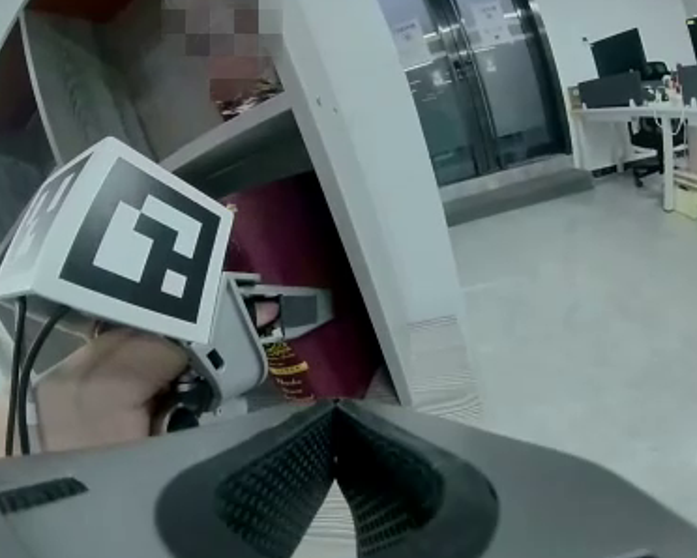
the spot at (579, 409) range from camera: 32.7 inches
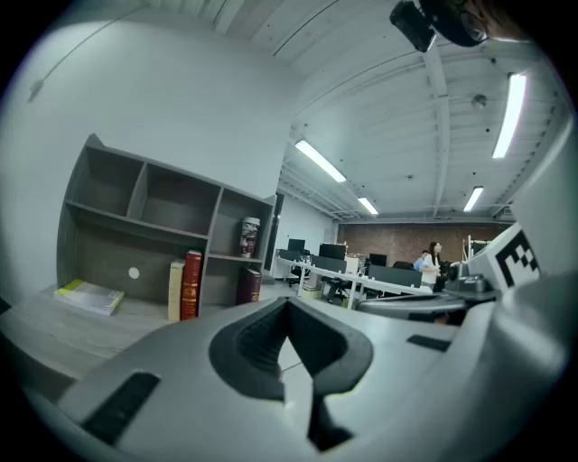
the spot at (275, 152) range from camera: 31.7 inches
